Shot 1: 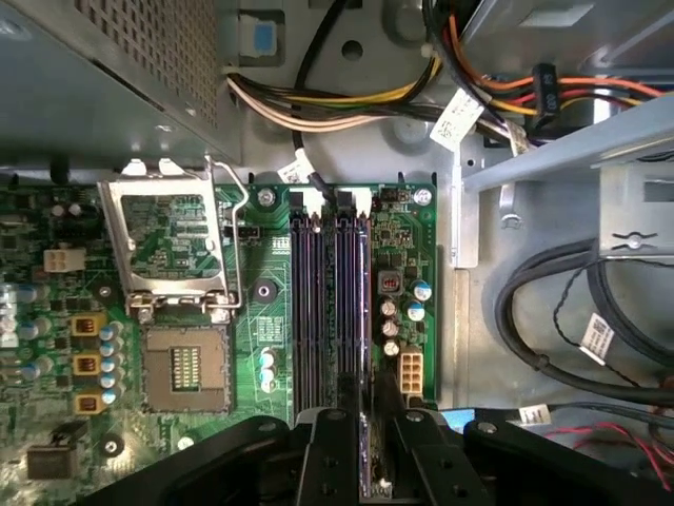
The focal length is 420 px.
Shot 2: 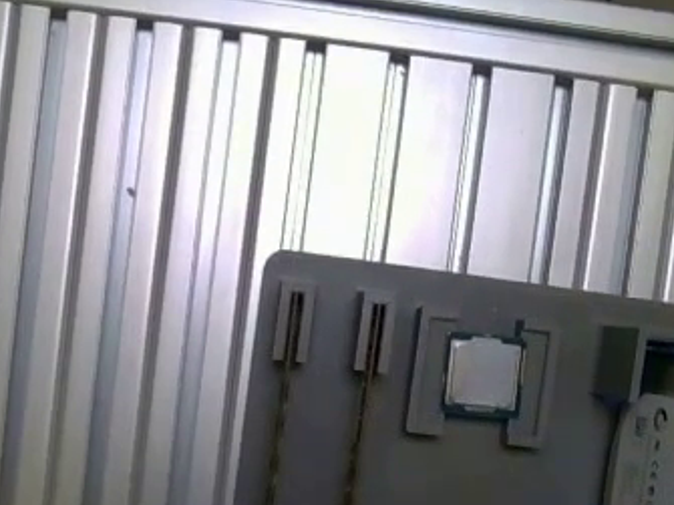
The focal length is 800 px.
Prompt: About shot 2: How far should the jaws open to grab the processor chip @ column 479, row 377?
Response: About 3.3 centimeters.

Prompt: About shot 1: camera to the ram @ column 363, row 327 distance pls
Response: It's 16.9 centimeters away.

